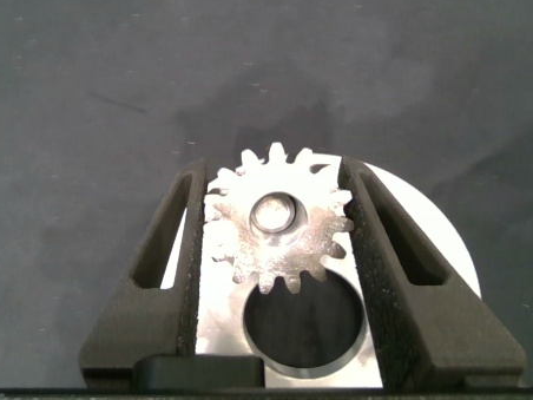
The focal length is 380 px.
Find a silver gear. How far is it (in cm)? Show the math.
Location: (274, 201)
Endpoints: (275, 278), (282, 146)
Apparent span = √((282 − 275)² + (278 − 146)²) = 132 px
Actual span ≈ 3.7 cm
Distance from the camera = focal length × actual span / apparent span = 380 × 3.7 / 132 = 10.7 cm
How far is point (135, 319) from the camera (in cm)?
7.0
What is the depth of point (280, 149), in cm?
10.4
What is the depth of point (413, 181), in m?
0.15
